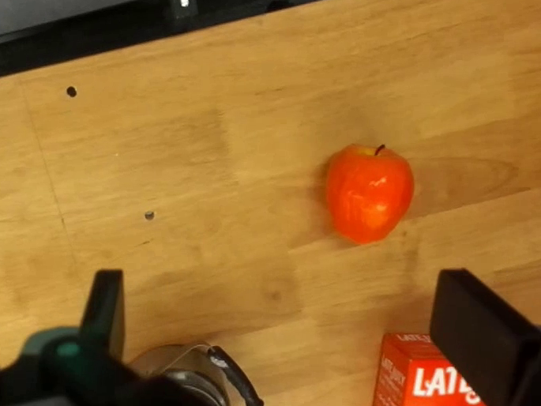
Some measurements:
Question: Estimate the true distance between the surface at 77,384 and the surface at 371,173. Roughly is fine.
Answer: 43 cm

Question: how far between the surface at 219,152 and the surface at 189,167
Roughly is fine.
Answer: 3 cm

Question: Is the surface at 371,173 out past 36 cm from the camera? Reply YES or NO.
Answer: YES

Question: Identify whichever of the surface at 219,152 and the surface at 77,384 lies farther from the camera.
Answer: the surface at 219,152

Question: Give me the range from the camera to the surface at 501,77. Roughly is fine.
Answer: 58 cm

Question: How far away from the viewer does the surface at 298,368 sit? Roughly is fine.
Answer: 61 cm

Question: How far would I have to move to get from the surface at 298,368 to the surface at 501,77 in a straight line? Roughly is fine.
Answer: 34 cm

